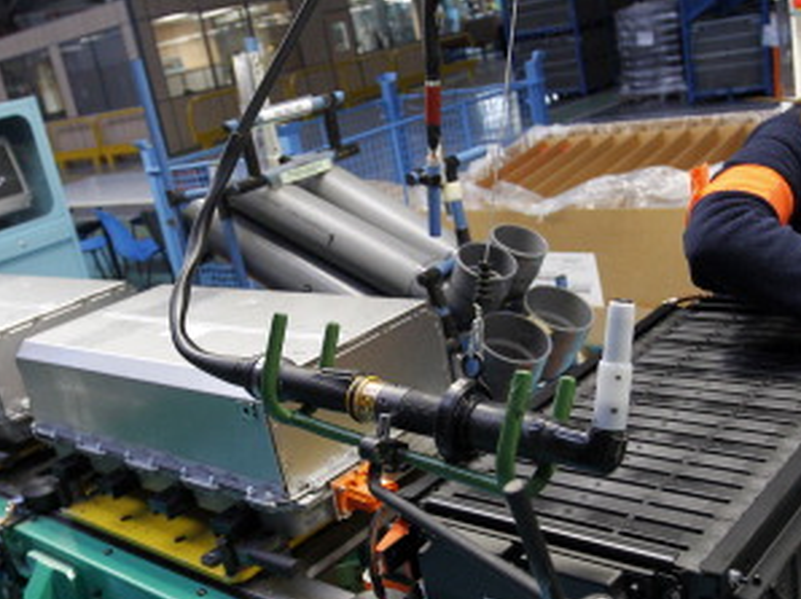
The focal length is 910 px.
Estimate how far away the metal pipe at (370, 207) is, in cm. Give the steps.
Edges: (319, 174), (454, 252)
Real size ~ 38.4 cm
Size in the image = sqrt((454 - 319)**2 + (252 - 174)**2) = 156 px
Depth = focal length * real size / size in the image = 910 * 38.4 / 156 = 224.0 cm
